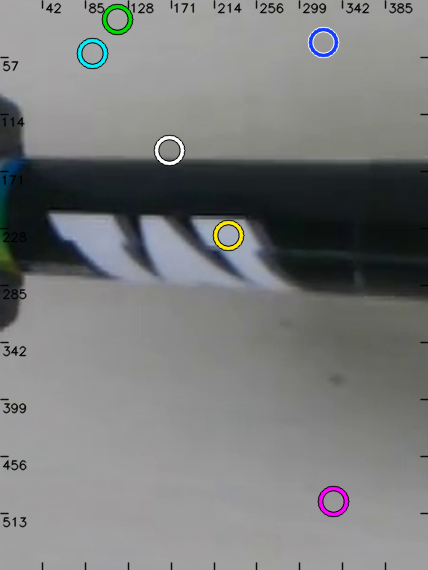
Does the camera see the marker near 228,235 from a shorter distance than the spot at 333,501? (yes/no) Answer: yes
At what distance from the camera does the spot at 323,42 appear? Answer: 147 mm
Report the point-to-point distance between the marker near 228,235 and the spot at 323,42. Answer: 67 mm
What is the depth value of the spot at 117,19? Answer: 159 mm
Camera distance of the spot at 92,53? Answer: 159 mm
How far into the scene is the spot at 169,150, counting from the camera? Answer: 153 mm
